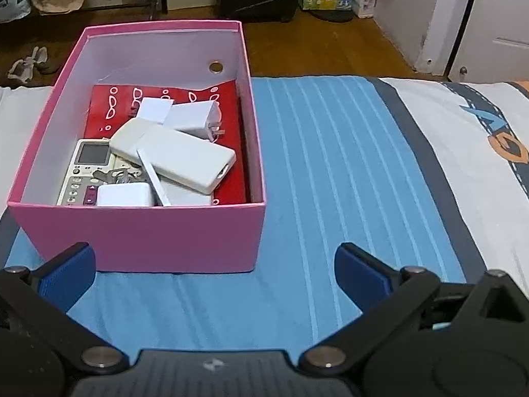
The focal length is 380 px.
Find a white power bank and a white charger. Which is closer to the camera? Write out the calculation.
White power bank: at (173, 159), depth: about 38.5 cm
White charger: at (191, 121), depth: about 42.8 cm
Depths: 38.5 < 42.8
Answer: white power bank
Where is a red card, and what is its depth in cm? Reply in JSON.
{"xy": [114, 103], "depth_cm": 49.0}
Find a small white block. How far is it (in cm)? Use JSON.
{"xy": [124, 196], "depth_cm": 35.1}
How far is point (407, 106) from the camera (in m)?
0.503
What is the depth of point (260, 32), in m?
1.547
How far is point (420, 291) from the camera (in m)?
0.077
